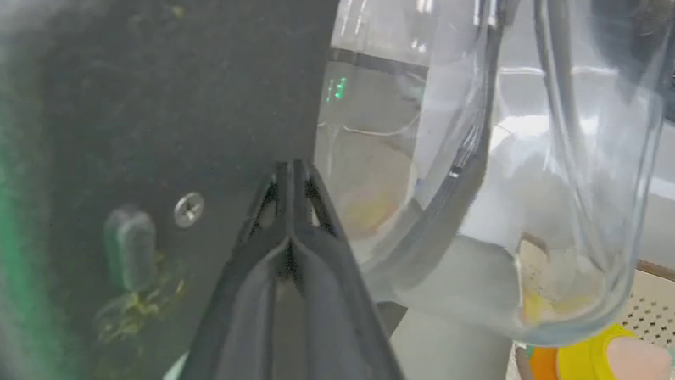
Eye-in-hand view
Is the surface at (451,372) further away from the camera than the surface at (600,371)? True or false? true
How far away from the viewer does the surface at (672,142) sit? It's 46.6 centimetres away.
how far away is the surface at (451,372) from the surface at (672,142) roughly 38.7 centimetres
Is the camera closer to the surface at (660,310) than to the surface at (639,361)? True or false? false
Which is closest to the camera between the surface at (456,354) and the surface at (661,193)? Closer: the surface at (661,193)
